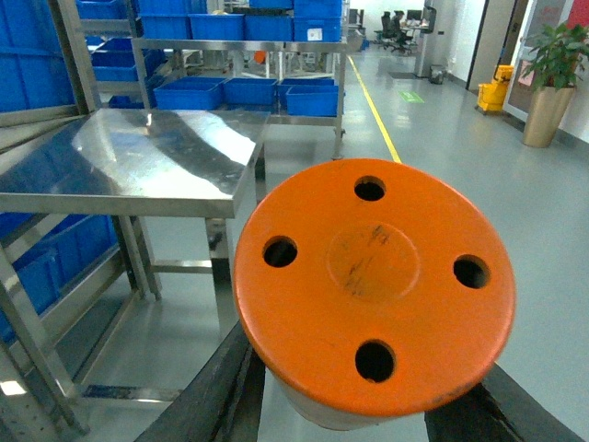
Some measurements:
Where along the depth axis is the spot at 262,250, counting from the camera? [mm] Just the number.
66

What's the depth of the orange cap located at 373,284 in this frame? [mm] Just the number.
64

For this image, determine the depth of the spot at 24,392. [mm] Just the number.
875

